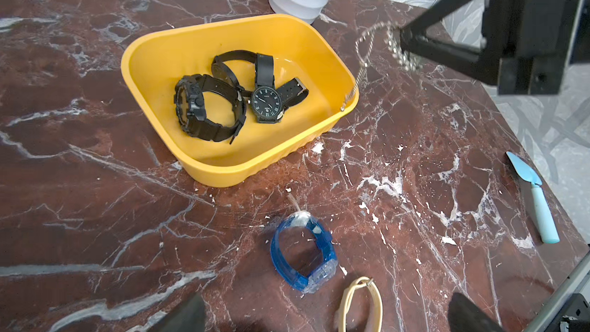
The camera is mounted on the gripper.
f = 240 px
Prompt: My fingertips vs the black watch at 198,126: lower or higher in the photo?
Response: Lower.

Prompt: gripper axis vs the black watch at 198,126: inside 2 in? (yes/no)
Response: No.

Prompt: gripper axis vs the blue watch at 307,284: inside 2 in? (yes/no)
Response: No.

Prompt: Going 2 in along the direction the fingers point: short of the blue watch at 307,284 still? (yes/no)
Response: Yes.

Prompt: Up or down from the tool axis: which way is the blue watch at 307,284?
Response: Down.

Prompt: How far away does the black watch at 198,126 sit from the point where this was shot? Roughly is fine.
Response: Roughly 10 in.

